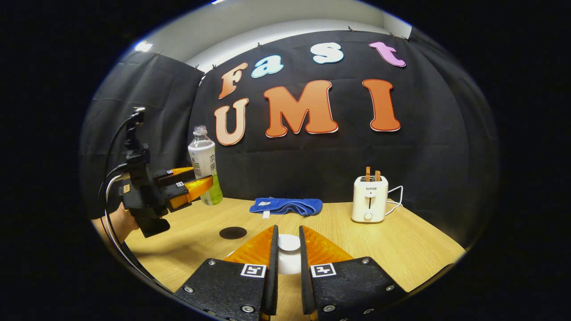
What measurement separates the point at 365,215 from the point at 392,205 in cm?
21.5

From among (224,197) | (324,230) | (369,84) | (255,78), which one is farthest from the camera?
(224,197)

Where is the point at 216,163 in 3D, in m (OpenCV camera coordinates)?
(-0.457, -0.007, 0.849)

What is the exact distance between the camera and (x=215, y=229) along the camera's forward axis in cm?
41.2

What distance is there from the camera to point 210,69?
99.1 cm

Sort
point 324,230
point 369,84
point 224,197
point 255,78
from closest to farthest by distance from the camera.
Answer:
point 324,230 < point 369,84 < point 255,78 < point 224,197

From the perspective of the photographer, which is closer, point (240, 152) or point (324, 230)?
point (324, 230)

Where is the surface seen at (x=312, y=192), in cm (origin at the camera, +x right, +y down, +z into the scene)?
(12.2, 15.3, 66.6)

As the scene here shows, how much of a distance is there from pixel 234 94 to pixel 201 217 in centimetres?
84.3

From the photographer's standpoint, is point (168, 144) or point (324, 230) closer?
point (324, 230)

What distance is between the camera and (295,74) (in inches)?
24.50

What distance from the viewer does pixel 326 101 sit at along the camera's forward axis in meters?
0.573

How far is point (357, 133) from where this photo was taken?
54.0cm

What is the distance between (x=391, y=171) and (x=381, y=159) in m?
0.079

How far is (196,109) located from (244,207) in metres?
1.000

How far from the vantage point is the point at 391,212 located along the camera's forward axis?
1.295 ft

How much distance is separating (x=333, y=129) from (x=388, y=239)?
20.39 inches

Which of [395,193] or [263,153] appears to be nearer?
[395,193]

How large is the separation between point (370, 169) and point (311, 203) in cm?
31.2

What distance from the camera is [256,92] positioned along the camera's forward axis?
716 mm

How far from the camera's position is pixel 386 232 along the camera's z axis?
0.285 metres

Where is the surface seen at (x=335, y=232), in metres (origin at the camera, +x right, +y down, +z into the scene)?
(0.148, 0.233, 0.366)

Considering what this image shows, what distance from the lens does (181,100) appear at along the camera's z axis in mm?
867
